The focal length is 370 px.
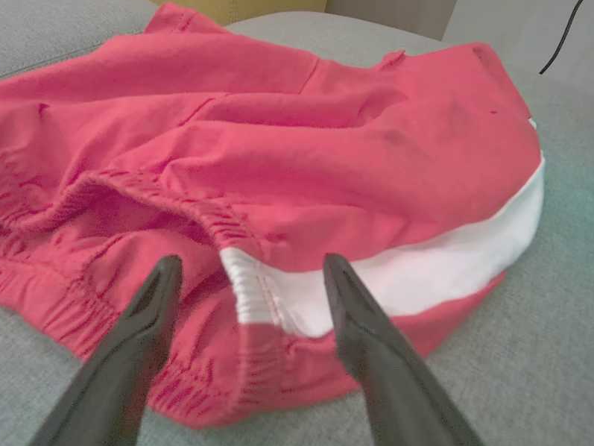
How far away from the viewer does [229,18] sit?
0.55m

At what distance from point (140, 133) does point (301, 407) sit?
131mm

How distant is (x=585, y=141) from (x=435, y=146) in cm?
19.0

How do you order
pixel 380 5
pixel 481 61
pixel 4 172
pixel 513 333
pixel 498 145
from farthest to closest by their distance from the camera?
pixel 380 5
pixel 481 61
pixel 498 145
pixel 513 333
pixel 4 172

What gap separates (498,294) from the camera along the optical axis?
168mm

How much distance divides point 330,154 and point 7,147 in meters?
0.14

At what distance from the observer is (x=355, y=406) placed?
0.387 ft

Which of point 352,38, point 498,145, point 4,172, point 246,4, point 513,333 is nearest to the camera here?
point 4,172

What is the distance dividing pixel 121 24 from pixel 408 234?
0.48 m

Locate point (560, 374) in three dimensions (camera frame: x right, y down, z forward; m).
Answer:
(0.101, 0.058, 0.148)

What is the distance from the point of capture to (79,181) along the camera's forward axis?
0.12m

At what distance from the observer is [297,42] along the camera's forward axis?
364mm

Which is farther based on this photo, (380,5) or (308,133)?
(380,5)

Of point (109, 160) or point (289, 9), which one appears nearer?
point (109, 160)

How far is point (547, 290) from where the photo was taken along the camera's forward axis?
0.580 feet

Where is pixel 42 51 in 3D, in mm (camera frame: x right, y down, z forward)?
(-280, -191, 372)

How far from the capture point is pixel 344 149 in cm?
15.1

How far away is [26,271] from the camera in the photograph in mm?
119

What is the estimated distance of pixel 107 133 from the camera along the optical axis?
155mm

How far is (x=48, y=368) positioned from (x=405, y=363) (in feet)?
0.35

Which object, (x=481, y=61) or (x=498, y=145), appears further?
(x=481, y=61)

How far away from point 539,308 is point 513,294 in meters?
0.01

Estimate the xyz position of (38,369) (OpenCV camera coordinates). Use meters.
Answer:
(-0.082, 0.047, 0.104)
